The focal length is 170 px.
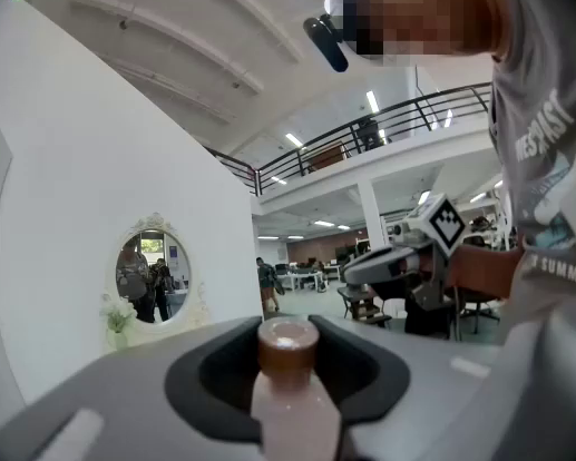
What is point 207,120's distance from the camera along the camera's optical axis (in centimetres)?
439.6

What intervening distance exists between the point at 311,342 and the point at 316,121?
5.728 meters

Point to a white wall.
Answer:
(89, 173)

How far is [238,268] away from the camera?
143.8cm

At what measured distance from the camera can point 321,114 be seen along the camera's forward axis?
14.255 ft

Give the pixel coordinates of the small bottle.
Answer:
(294, 418)

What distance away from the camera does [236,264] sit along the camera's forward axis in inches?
56.09

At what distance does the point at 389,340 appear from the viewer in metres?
0.066

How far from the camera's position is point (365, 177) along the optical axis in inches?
108.30

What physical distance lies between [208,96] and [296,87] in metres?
2.394

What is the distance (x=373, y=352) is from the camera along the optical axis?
6.1 centimetres

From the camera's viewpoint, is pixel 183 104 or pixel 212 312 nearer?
pixel 212 312

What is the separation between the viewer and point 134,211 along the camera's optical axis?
785 millimetres

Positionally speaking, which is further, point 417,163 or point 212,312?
point 417,163

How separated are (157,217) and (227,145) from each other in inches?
201.80

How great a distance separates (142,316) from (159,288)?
0.669 ft

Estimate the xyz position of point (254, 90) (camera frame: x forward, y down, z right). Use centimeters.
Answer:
(373.6, -376.7, -85.6)

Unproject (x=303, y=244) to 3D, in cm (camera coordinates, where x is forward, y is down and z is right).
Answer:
(688.9, 57.4, 64.5)
